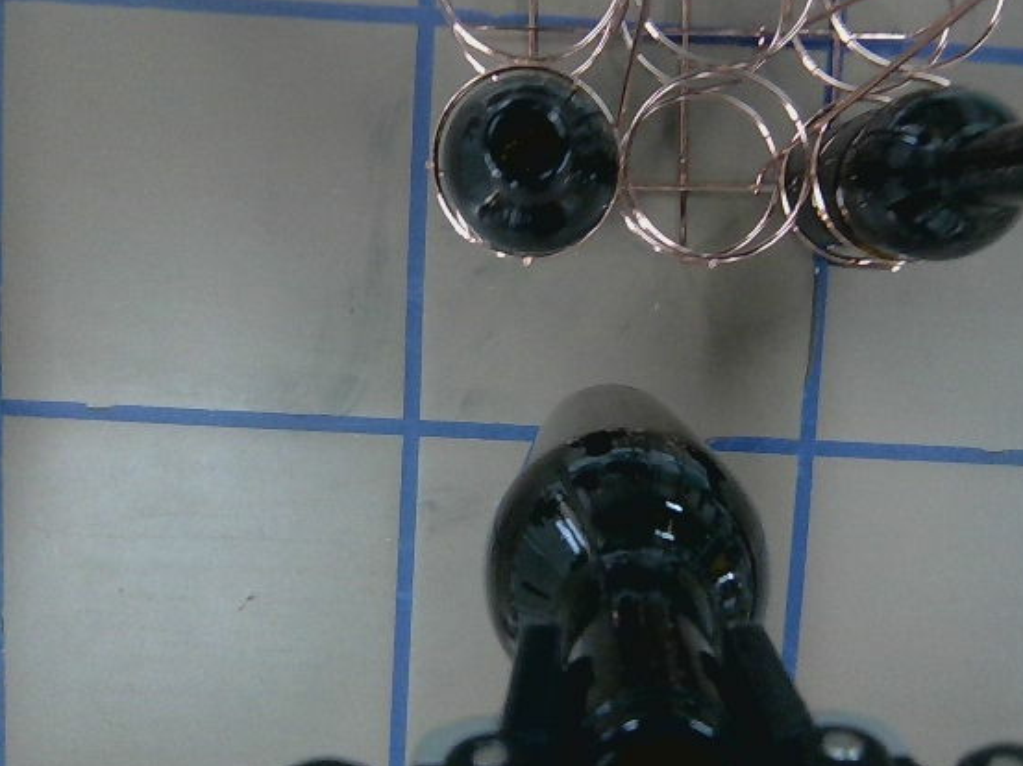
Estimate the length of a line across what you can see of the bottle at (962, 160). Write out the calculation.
Real size ≈ 6.6 cm
Opposite edges: (962, 89), (962, 256)
Size in the image = 256 - 89 = 167 px
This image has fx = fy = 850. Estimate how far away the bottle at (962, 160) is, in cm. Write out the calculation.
Depth = focal length · real size / size in the image = 850 · 6.6 / 167 = 33.6 cm
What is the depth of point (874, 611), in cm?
53.0
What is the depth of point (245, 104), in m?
0.488
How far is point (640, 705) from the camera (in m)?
0.122
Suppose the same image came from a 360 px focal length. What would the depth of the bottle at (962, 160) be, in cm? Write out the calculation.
Depth = focal length · real size / size in the image = 360 · 6.6 / 167 = 14.2 cm
